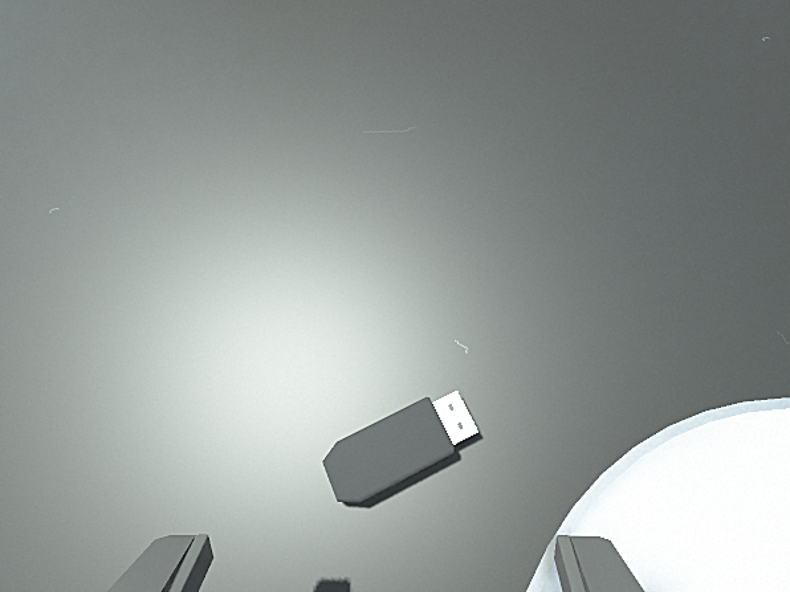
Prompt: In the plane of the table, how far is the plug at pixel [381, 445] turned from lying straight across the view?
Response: 25°

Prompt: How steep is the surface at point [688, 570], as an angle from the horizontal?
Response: 44°

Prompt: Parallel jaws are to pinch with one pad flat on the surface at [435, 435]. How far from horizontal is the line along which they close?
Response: 90°

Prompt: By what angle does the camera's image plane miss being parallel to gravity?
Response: 68°

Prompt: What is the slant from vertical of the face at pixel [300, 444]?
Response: 90°

